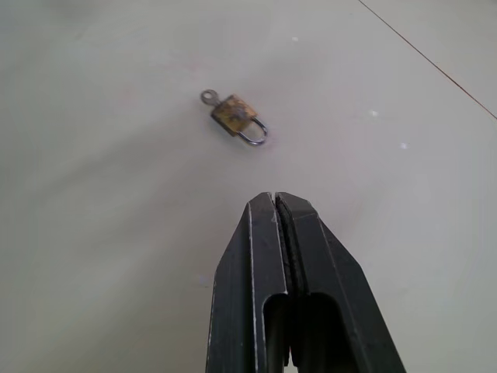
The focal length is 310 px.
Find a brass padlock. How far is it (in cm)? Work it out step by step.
Position in the image: (231, 113)
Endpoints: (206, 89), (263, 142)
Apparent size = √((263 − 206)² + (142 − 89)²) = 78 px
True size ≈ 5.5 cm
Distance = focal length × true size ÷ apparent size = 310 × 5.5 ÷ 78 = 21.9 cm
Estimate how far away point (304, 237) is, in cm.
6.9
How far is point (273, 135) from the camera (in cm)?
21.4
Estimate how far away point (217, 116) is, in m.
0.206
